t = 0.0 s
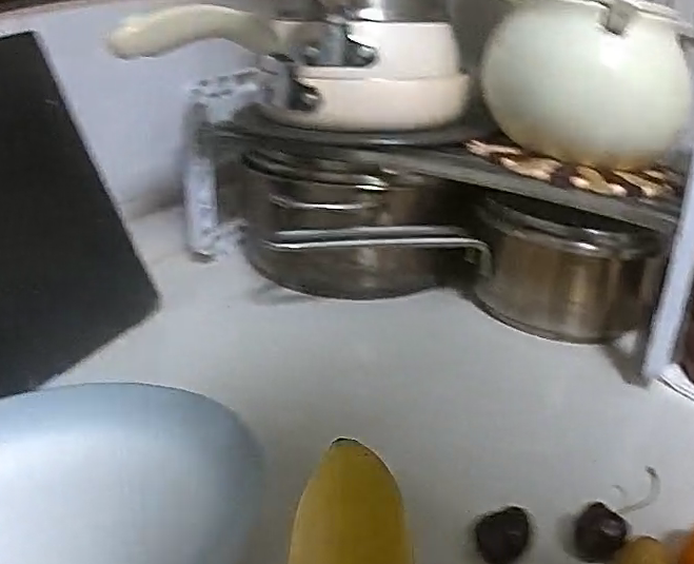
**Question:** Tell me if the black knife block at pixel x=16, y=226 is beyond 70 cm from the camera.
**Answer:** no

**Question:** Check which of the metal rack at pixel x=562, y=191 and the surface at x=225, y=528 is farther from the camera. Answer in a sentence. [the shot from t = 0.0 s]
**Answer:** Comparing how far the metal rack at pixel x=562, y=191 and the surface at x=225, y=528 are from the camera, the farther is the metal rack at pixel x=562, y=191.

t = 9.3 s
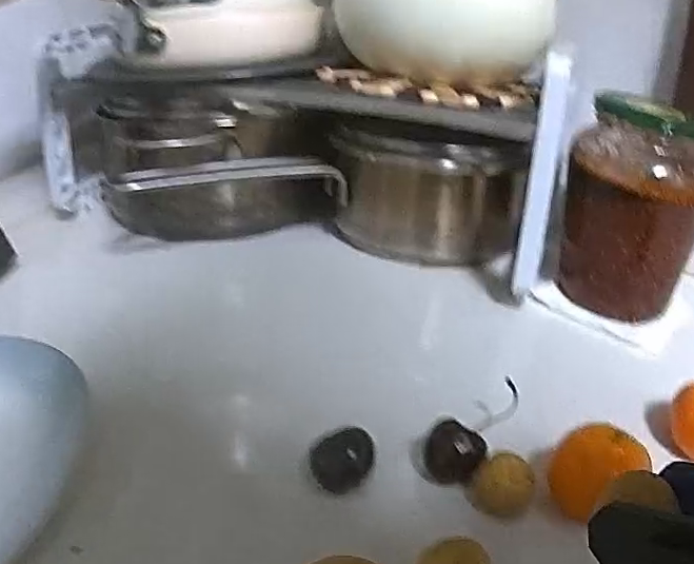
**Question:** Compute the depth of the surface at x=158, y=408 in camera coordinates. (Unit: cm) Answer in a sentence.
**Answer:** The picture puts the surface at x=158, y=408 at a depth of 31.9 cm.

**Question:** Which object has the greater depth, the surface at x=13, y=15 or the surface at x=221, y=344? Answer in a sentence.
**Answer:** As for the surface at x=13, y=15 and the surface at x=221, y=344, the farther away is the surface at x=13, y=15.

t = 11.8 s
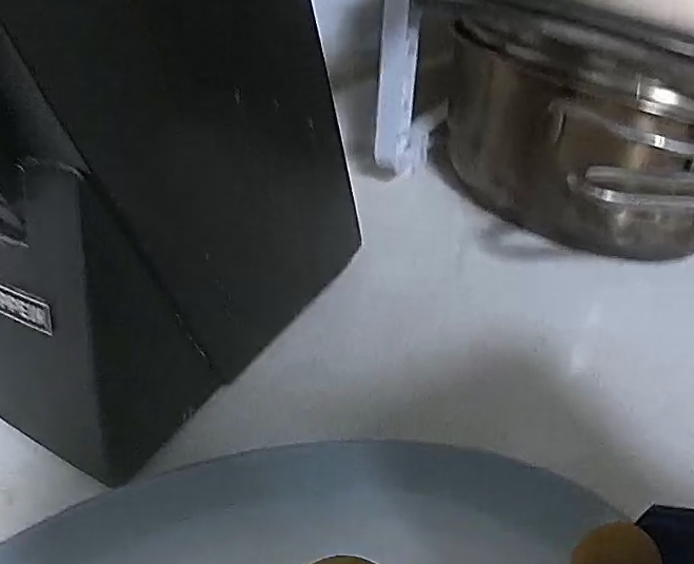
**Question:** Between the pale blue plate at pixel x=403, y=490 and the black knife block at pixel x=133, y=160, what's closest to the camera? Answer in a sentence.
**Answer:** Comparing the pale blue plate at pixel x=403, y=490 with the black knife block at pixel x=133, y=160, the nearer to the camera is the black knife block.

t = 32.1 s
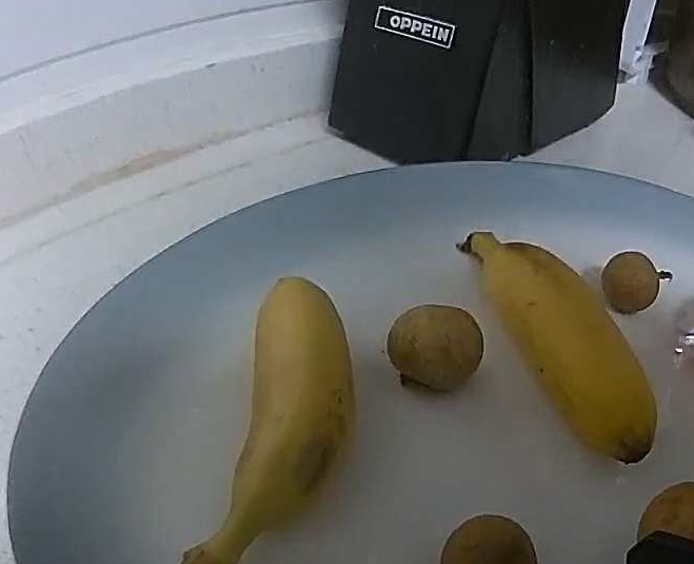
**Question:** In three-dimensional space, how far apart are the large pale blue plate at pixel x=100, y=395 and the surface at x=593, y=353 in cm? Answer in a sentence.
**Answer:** Measured in 3D, the distance from the large pale blue plate at pixel x=100, y=395 to the surface at x=593, y=353 is 13.9 cm.

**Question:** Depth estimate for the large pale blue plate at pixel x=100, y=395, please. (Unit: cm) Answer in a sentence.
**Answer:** The z-distance from the camera to the large pale blue plate at pixel x=100, y=395 is 16.6 cm.

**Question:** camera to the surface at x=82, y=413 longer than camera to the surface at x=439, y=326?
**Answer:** no

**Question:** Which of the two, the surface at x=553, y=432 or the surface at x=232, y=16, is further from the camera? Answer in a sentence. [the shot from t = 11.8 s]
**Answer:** Between the surface at x=232, y=16 and the surface at x=553, y=432, the one that lies farther from the camera is the surface at x=553, y=432.

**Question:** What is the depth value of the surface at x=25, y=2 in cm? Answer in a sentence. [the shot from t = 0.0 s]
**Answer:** The surface at x=25, y=2 lies at roughly 48.8 cm from the camera.

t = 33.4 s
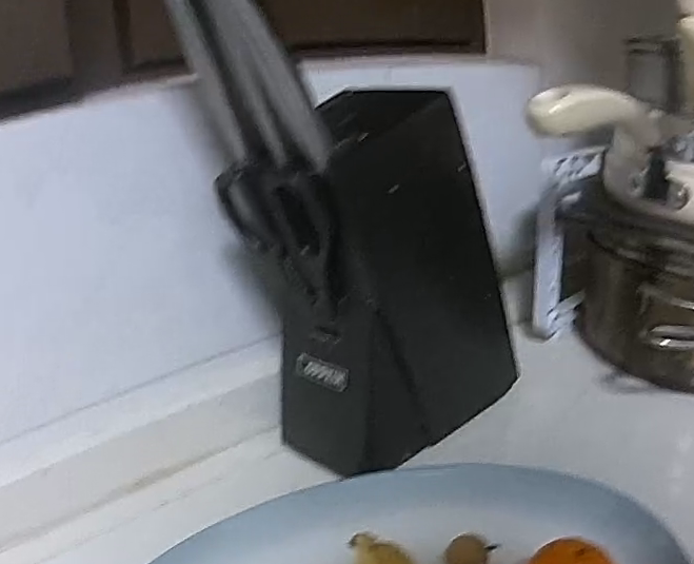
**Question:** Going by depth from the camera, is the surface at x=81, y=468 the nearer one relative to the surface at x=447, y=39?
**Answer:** yes

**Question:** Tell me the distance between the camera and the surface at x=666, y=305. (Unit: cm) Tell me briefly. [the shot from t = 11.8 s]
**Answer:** The surface at x=666, y=305 sits 32.3 cm from the camera.

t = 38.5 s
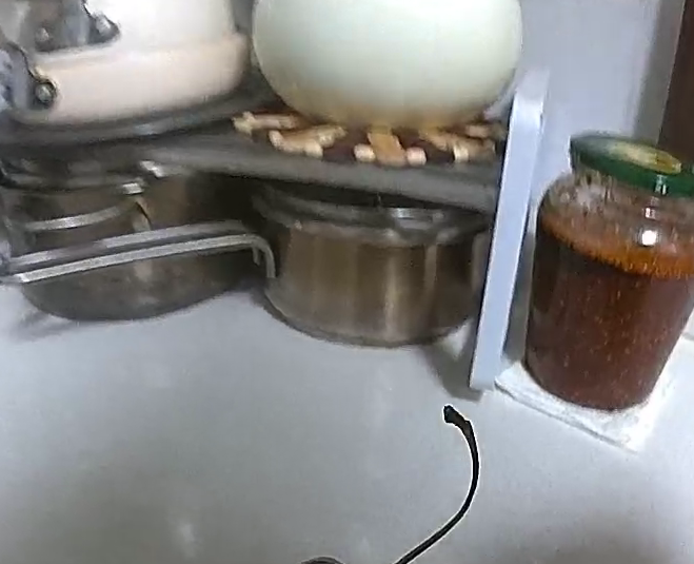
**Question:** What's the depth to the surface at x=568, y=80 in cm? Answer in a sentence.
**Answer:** From the viewpoint of this photo, the surface at x=568, y=80 is 43.4 cm away.

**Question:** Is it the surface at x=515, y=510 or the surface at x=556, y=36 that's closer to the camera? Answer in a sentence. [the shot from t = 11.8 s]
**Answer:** In the depth comparison of the surface at x=515, y=510 and the surface at x=556, y=36, the closer one is the surface at x=515, y=510.

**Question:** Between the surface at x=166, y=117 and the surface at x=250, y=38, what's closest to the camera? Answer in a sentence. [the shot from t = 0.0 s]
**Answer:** Between the surface at x=250, y=38 and the surface at x=166, y=117, the nearer to the camera turns out to be the surface at x=250, y=38.

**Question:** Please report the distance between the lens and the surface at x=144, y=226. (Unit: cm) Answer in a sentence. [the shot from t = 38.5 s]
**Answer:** The surface at x=144, y=226 appears at a camera distance of 38.8 cm.

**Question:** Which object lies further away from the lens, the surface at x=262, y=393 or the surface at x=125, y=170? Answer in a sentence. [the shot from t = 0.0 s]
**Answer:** For the surface at x=262, y=393 versus the surface at x=125, y=170, the deeper object is the surface at x=125, y=170.

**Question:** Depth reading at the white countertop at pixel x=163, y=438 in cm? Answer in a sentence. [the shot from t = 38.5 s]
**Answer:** The white countertop at pixel x=163, y=438 appears at a camera distance of 32.1 cm.

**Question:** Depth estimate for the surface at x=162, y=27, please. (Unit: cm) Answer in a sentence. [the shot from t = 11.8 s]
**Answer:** The estimated depth of the surface at x=162, y=27 from the camera is 16.0 cm.

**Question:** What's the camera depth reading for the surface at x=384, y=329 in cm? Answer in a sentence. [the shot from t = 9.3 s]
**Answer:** Along the camera's viewing axis, the surface at x=384, y=329 is 39.6 cm out.

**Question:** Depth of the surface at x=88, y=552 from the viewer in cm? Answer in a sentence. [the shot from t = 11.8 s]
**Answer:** From the lens, the surface at x=88, y=552 is about 17.3 cm away.

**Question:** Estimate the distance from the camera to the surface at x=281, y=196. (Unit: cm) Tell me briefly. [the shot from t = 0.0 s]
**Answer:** The surface at x=281, y=196 sits 50.1 cm from the camera.

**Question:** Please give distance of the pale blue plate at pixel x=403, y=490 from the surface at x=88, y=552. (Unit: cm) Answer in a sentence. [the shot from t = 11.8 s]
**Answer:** The 3D distance between the pale blue plate at pixel x=403, y=490 and the surface at x=88, y=552 comes to 10.2 cm.

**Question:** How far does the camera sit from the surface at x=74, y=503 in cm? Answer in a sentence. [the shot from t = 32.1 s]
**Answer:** From the look of it, the surface at x=74, y=503 is 13.8 cm from the camera.

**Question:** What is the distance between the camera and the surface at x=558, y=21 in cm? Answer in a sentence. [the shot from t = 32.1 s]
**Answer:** The surface at x=558, y=21 lies at roughly 28.1 cm from the camera.

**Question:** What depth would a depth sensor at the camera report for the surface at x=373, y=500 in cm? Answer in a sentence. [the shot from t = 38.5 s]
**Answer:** Along the camera's viewing axis, the surface at x=373, y=500 is 28.9 cm out.

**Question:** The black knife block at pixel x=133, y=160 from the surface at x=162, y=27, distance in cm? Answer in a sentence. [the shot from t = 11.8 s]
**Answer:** The Euclidean distance from the black knife block at pixel x=133, y=160 to the surface at x=162, y=27 measures 3.8 cm.

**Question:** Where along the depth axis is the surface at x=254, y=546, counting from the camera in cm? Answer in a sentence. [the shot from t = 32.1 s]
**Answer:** The surface at x=254, y=546 has a depth from the camera of 14.5 cm.

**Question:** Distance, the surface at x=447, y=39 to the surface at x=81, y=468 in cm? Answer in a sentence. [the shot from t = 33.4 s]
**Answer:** The Euclidean distance from the surface at x=447, y=39 to the surface at x=81, y=468 measures 48.8 cm.

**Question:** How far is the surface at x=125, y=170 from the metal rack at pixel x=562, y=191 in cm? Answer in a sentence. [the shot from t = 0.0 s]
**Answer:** The real-world distance between the surface at x=125, y=170 and the metal rack at pixel x=562, y=191 is approximately 37.2 cm.

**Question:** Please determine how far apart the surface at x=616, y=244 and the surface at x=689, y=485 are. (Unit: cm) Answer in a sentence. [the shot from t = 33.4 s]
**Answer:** The real-world distance between the surface at x=616, y=244 and the surface at x=689, y=485 is approximately 21.0 cm.

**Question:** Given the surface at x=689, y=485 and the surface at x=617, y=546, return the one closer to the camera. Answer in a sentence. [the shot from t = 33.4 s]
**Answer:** Looking at the surface at x=689, y=485 and the surface at x=617, y=546, the camera sits closer to the surface at x=617, y=546.

